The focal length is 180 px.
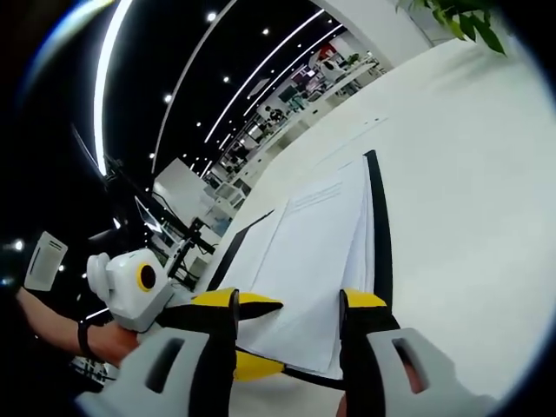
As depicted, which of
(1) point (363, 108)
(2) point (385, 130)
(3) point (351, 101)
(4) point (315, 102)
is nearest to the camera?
(2) point (385, 130)

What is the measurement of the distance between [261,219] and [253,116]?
5.768 metres

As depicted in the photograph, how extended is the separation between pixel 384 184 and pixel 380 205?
3.5 centimetres

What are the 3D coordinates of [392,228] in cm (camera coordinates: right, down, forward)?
(10.3, 1.5, 15.6)

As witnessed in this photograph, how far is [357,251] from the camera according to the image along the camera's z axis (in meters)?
0.162

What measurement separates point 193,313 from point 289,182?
1.571 feet

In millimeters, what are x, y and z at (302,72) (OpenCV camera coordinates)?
(476, -3745, 3845)

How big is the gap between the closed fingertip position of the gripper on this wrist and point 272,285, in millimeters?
108

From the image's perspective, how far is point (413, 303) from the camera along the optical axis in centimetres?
9.4

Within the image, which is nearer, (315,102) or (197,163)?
(315,102)

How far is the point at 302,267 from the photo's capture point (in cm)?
20.8

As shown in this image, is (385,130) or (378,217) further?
(385,130)

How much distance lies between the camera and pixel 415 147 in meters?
0.192

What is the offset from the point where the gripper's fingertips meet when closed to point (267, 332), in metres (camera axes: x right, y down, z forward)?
(-0.023, 0.066, 0.041)

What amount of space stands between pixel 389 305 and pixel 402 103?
40.8cm

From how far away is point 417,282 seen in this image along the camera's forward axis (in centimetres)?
10.3

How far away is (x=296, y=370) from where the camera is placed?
113 millimetres

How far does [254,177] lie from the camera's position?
2920mm

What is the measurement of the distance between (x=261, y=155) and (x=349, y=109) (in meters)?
2.303

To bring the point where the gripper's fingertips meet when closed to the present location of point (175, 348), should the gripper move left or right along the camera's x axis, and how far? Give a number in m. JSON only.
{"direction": "left", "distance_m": 0.042}

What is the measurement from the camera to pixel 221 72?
3.215 m

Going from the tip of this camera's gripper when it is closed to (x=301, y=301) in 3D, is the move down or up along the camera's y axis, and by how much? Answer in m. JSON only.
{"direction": "down", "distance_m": 0.027}

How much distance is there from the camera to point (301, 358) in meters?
0.113

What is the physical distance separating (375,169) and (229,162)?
5.479m

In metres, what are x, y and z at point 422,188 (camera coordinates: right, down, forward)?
(0.142, -0.026, 0.150)

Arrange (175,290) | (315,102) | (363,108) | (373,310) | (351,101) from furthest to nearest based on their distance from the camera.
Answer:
1. (315,102)
2. (351,101)
3. (363,108)
4. (175,290)
5. (373,310)
